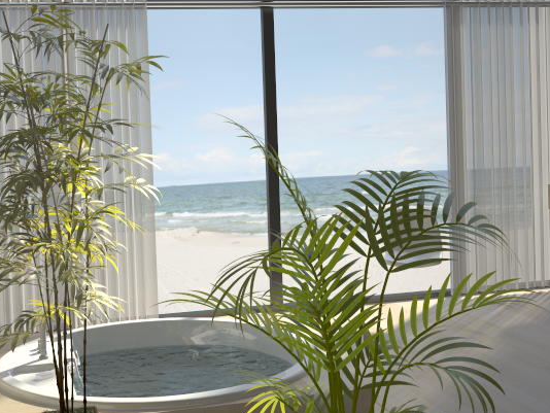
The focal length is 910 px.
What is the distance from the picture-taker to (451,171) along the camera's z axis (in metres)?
6.41

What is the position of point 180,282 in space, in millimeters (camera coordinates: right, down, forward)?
(-1709, 1373, 16527)

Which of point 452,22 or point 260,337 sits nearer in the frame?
point 260,337

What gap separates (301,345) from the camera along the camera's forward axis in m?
2.30

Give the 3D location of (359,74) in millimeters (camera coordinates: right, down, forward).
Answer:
(1542, -2402, 16584)

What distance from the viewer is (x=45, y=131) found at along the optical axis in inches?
117

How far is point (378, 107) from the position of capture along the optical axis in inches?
656

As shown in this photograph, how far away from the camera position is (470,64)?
6.37 m

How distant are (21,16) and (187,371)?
2394mm

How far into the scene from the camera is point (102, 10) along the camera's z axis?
220 inches

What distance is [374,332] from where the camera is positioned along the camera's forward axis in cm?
560

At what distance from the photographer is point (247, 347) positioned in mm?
5196

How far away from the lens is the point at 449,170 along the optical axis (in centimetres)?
637

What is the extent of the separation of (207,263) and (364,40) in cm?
494

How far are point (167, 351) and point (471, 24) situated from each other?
3137 mm

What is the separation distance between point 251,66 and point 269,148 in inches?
414

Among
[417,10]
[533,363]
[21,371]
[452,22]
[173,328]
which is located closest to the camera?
[21,371]

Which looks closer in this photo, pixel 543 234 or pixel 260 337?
pixel 260 337

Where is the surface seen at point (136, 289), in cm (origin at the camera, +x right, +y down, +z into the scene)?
(-89, 53, 583)

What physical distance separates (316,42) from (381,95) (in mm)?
1520

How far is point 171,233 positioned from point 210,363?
11.6 meters

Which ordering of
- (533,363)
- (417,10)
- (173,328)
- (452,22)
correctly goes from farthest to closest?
(417,10) → (452,22) → (173,328) → (533,363)

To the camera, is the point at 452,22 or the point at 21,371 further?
the point at 452,22
